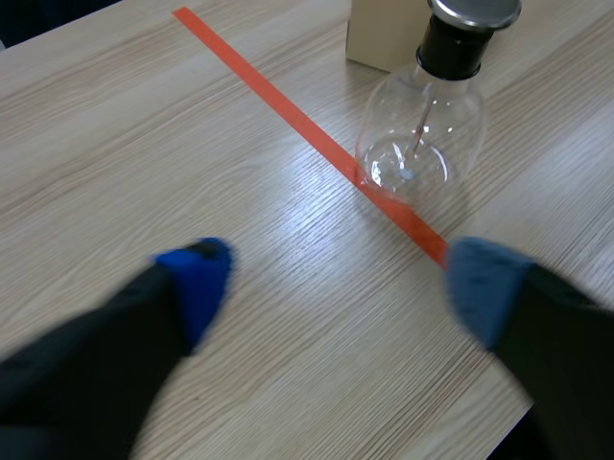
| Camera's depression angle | 63° |
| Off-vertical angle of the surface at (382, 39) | 10° |
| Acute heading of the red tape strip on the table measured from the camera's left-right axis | 51° |
